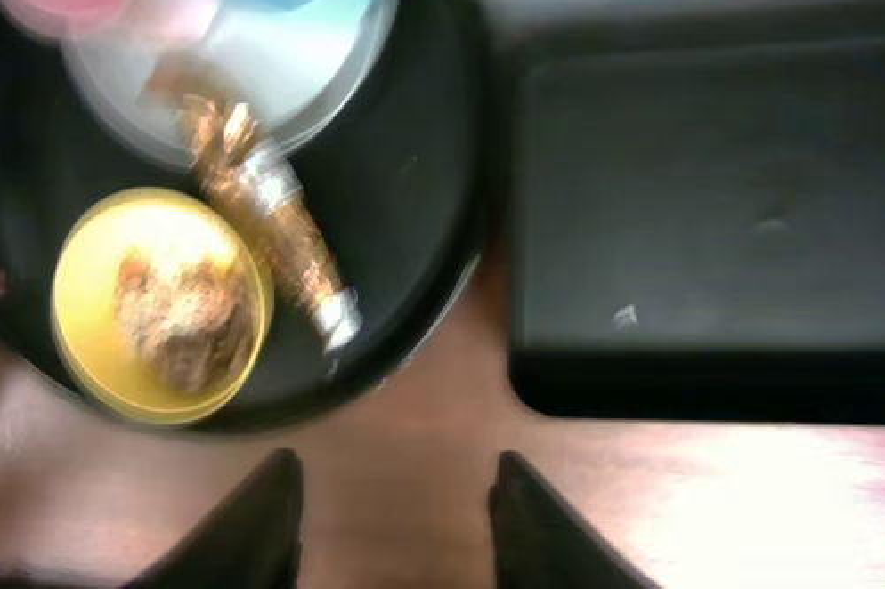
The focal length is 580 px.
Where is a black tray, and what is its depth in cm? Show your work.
Pixel: (739, 162)
Edges: (738, 18), (738, 419)
Apparent size = 419 - 18 = 401 px
Physical size ≈ 20.1 cm
Distance = focal length · physical size / apparent size = 580 · 20.1 / 401 = 29.1 cm
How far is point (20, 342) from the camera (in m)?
0.368
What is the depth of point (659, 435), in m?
0.317
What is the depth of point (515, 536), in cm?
7.6
